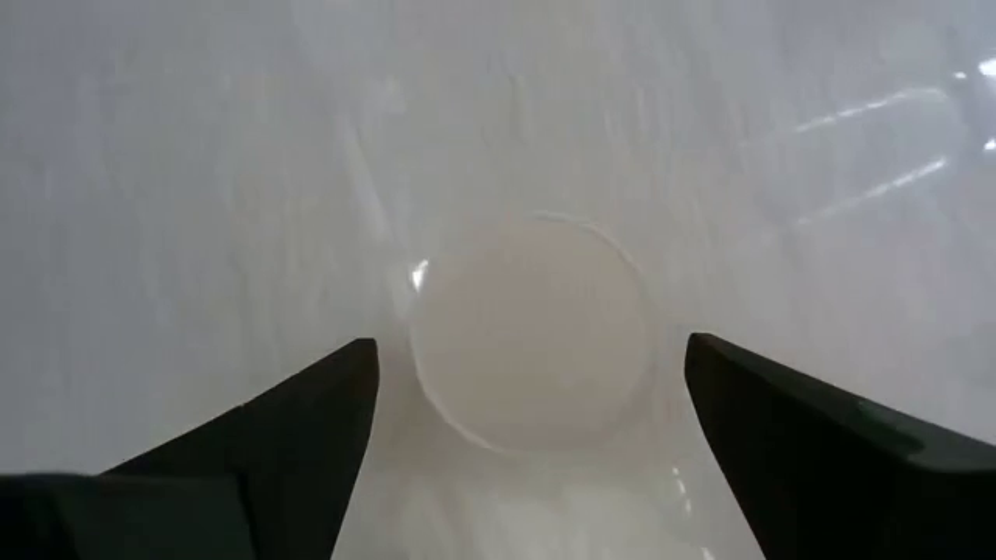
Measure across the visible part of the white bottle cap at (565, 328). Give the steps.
True span ~ 4.7 cm
Opposite edges: (409, 341), (655, 321)
Span in pixels = sqrt((655 - 409)**2 + (341 - 321)**2) = 247 px
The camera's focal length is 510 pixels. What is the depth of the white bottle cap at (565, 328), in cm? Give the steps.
Distance from the camera = focal length * true span / span in pixels = 510 * 4.7 / 247 = 9.7 cm
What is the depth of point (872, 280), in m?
0.156
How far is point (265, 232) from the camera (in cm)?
16.5
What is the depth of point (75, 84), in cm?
17.4
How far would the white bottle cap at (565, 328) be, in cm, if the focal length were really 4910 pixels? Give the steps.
Distance from the camera = focal length * true span / span in pixels = 4910 * 4.7 / 247 = 93.4 cm
